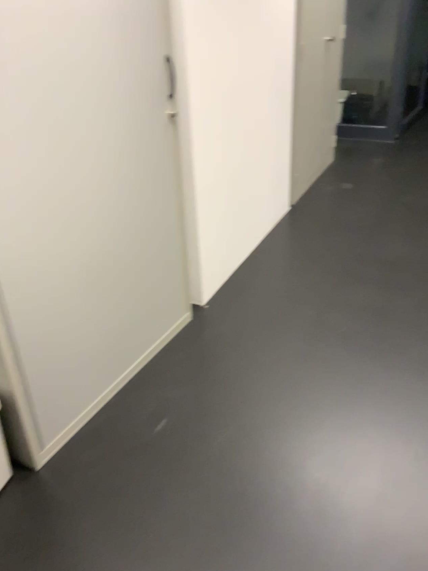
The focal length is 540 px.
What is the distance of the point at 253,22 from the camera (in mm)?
2735

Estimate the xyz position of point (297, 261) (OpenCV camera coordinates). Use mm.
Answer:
(459, -130, 2973)

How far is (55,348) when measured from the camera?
1.77 m

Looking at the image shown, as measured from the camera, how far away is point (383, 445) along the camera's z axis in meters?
1.82

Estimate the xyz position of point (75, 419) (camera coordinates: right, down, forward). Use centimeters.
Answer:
(-50, 49, 195)

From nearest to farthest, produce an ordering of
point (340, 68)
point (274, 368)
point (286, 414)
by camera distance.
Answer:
point (286, 414), point (274, 368), point (340, 68)

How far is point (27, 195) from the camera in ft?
4.95

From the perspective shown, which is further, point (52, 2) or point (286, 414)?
point (286, 414)

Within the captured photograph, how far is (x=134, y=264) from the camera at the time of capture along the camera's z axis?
2.07m

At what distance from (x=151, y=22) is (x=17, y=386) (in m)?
1.33

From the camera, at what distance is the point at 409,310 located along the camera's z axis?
2.52 metres

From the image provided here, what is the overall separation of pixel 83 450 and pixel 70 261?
0.66 meters

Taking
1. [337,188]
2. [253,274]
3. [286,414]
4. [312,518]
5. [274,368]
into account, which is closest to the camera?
[312,518]

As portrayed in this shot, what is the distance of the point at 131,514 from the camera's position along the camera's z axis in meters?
1.63

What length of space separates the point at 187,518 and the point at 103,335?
72 cm

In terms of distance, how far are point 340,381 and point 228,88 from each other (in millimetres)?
1468

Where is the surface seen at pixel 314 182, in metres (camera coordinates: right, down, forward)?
(0.76, -0.77, 4.05)

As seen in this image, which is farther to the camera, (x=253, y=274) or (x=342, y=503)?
(x=253, y=274)

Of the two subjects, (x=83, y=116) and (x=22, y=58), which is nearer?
(x=22, y=58)

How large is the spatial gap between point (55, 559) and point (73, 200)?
1051 mm

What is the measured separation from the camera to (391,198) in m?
3.69

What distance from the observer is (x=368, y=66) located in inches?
180

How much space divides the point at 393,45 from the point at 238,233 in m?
2.56
